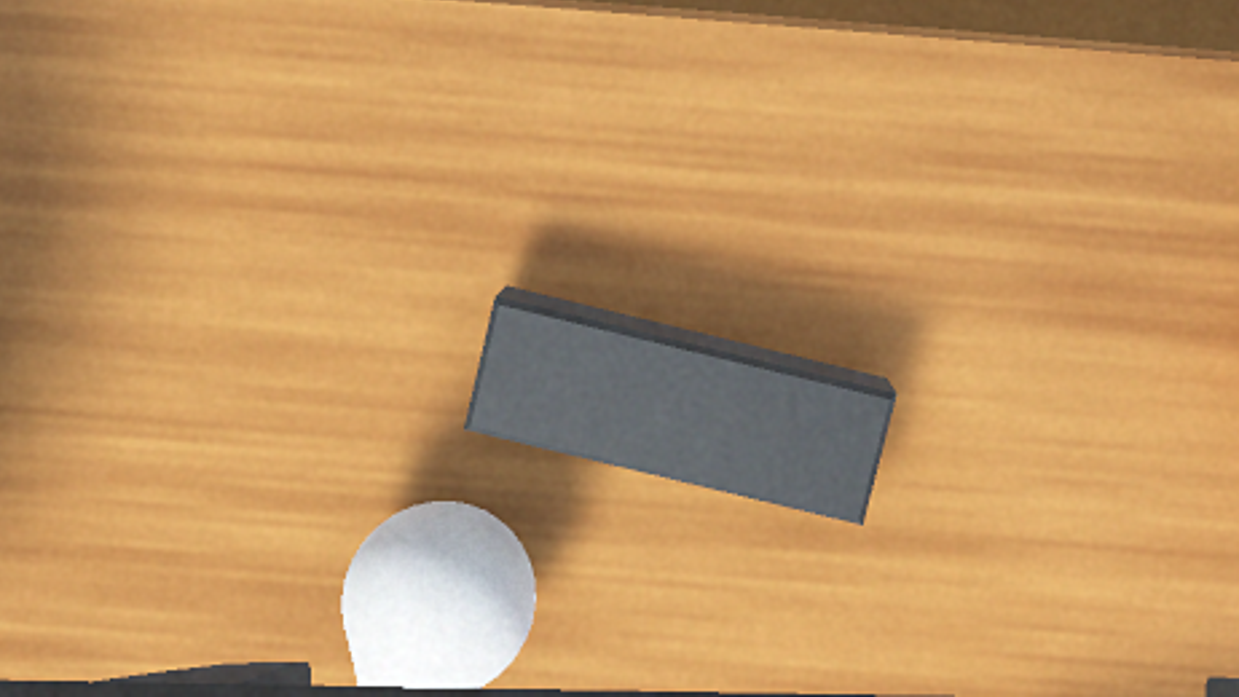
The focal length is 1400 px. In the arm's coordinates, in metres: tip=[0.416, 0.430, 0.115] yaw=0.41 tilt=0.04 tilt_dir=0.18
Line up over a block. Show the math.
Block: at (679, 406)
Going straight down, the gripper lands at: (731, 445)
Offset right in the image ~ -0.010 m
Offset up in the image ~ 0.008 m
Image right, in the arm's axes = (cos(yaw), sin(yaw)) = (cos(0.41), sin(0.41)) = (0.917, 0.399)
Image up, in the arm's axes = (-sin(yaw), cos(yaw)) = (-0.399, 0.917)
Move = offset right * image right + offset up * image up = -0.010 * (0.917, 0.399) + 0.008 * (-0.399, 0.917) = (-0.012, 0.003) m
Goal = tip + move = (0.416, 0.430) + (-0.012, 0.003) = (0.404, 0.433) m
Length of the move = sqrt((-0.012)**2 + 0.003**2) = 0.012 m
Lined up before the move (within 0.02 m)? 0.012 < 0.02, so yes
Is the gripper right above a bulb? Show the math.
Bulb: at (438, 599)
Going straight down, the gripper lands at: (731, 445)
Offset right in the image ~ -0.053 m
Offset up in the image ~ -0.024 m
Image right, in the arm's axes = (cos(yaw), sin(yaw)) = (cos(0.41), sin(0.41)) = (0.917, 0.399)
Image up, in the arm's axes = (-sin(yaw), cos(yaw)) = (-0.399, 0.917)
Move = offset right * image right + offset up * image up = -0.053 * (0.917, 0.399) + (-0.024) * (-0.399, 0.917) = (-0.039, -0.043) m
Goal = tip + move = (0.416, 0.430) + (-0.039, -0.043) = (0.377, 0.387) m
Length of the move = sqrt((-0.039)**2 + (-0.043)**2) = 0.058 m
Lined up (within 0.02 m)? 0.058 >= 0.02, so no
